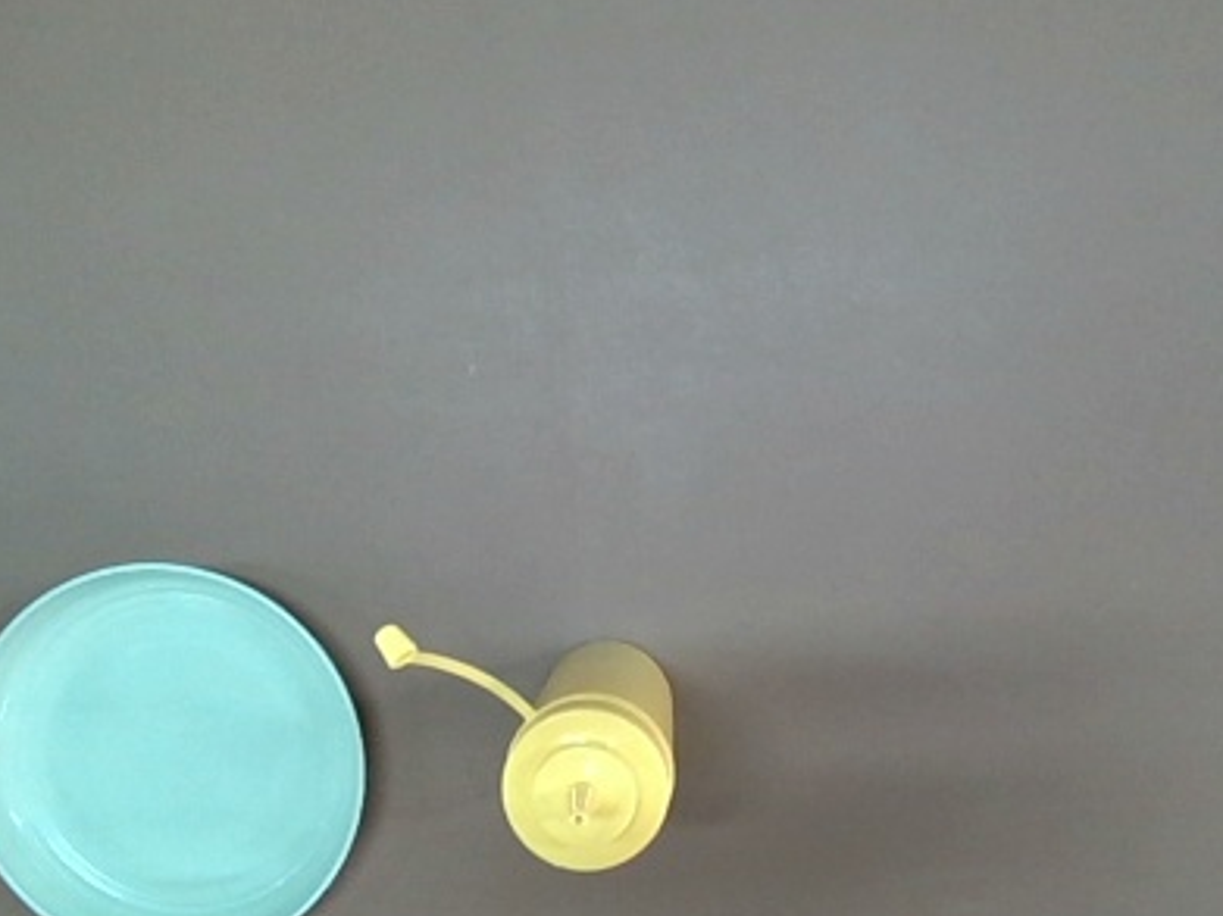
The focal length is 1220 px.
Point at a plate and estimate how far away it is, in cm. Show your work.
Location: (161, 729)
Endpoints: (17, 617), (309, 909)
Size in the image = √((309 - 17)² + (909 - 617)²) = 413 px
True size ≈ 20.0 cm
Depth = focal length × true size / size in the image = 1220 × 20.0 / 413 = 59.1 cm
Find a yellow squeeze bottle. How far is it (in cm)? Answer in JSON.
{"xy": [592, 764], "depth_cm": 43.1}
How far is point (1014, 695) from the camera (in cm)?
59.8
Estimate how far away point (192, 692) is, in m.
0.60
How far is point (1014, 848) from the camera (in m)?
0.61
